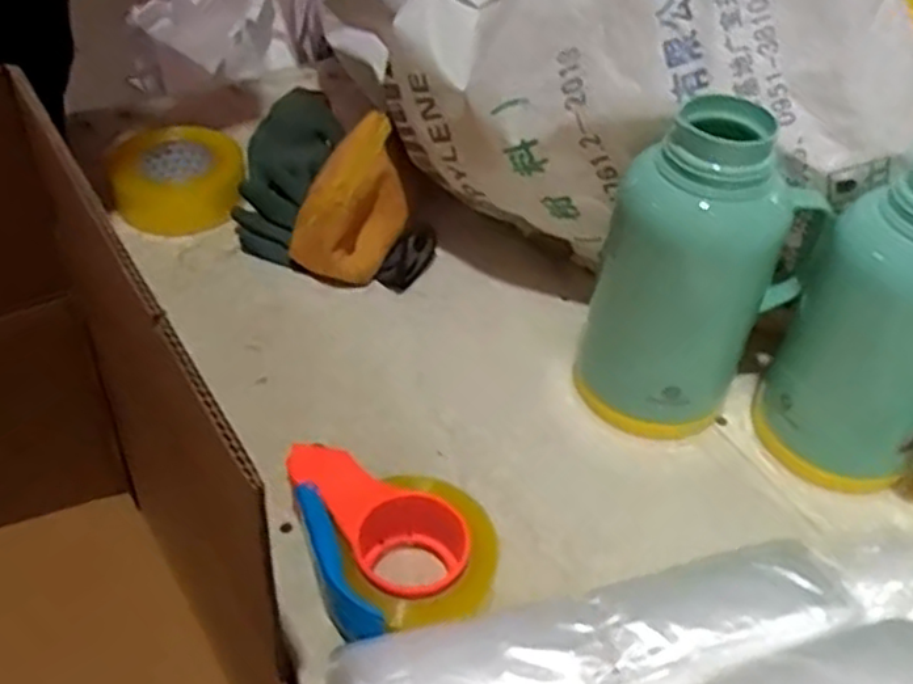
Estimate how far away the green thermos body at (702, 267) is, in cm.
69.8
